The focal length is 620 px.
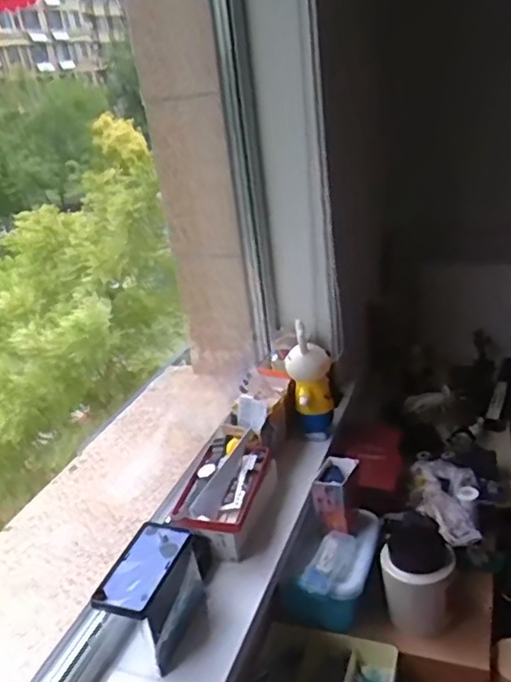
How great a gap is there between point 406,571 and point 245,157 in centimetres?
75.6

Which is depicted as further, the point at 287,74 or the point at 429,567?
the point at 287,74

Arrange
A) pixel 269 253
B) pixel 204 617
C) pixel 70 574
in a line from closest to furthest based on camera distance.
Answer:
pixel 204 617 < pixel 70 574 < pixel 269 253

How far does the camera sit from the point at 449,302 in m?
1.578

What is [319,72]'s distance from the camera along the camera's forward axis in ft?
3.506

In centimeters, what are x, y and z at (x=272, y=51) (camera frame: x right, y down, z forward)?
(2.9, -49.5, 107.1)

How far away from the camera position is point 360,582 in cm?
89.3

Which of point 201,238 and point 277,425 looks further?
point 201,238

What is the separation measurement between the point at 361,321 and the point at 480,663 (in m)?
0.939

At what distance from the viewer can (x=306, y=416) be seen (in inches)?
44.31

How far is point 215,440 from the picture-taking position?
3.361 feet

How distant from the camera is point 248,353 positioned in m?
1.312

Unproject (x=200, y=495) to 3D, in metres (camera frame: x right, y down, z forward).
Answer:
(-0.077, 0.219, 0.865)

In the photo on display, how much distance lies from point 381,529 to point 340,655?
0.649 feet

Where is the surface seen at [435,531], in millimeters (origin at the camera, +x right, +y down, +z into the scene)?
(282, 299, 965)

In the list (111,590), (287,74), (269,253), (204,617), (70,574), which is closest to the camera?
(111,590)

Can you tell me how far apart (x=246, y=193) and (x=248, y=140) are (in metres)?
0.095

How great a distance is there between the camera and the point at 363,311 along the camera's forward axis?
5.407 ft

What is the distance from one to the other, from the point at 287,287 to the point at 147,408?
0.398 metres

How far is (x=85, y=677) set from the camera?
69.0 centimetres

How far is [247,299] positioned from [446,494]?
533 millimetres

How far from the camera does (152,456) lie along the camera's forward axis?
112.4cm
